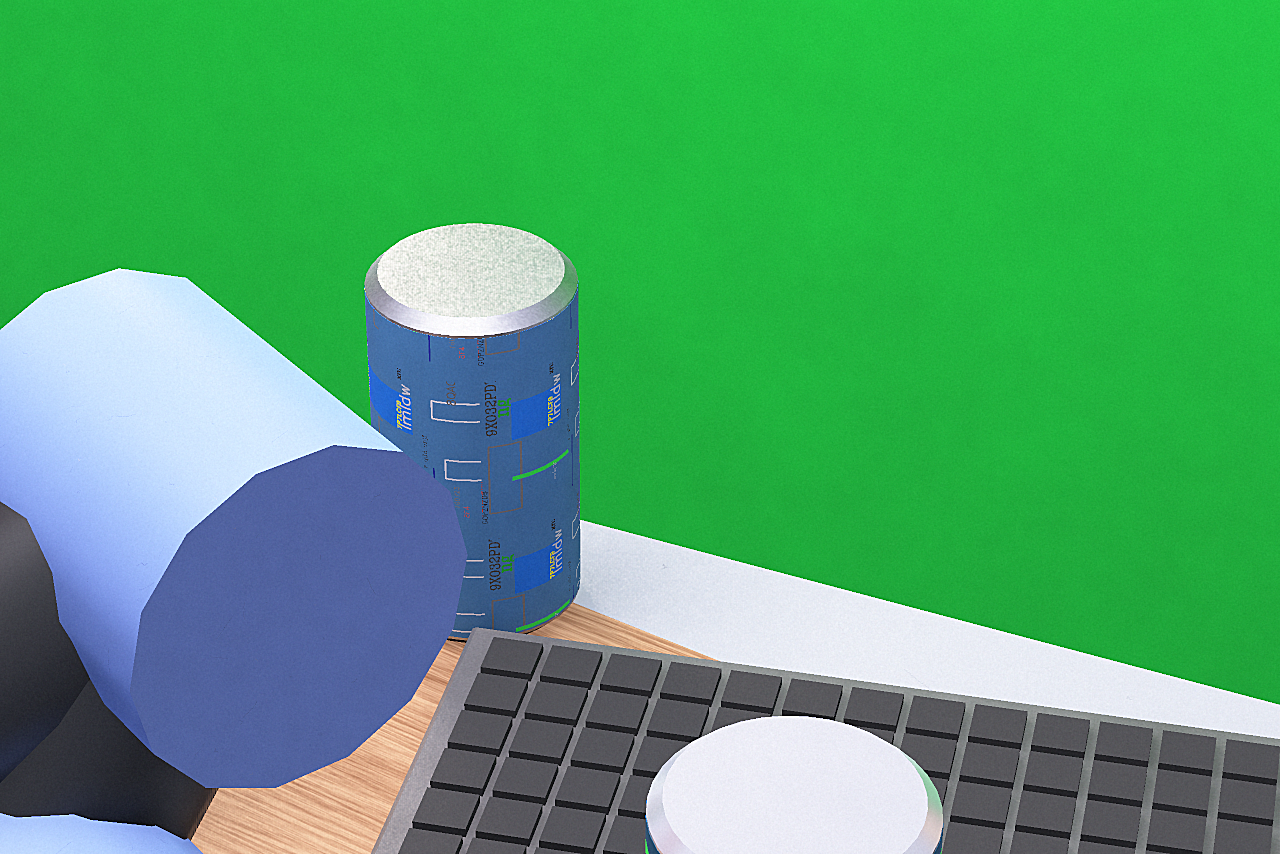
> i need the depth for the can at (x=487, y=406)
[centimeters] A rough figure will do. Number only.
99
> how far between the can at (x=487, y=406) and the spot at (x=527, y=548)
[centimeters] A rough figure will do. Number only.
6
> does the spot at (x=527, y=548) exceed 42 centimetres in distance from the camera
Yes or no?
yes
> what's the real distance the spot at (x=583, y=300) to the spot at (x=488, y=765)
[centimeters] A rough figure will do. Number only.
48
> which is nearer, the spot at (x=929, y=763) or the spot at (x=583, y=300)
spot at (x=929, y=763)
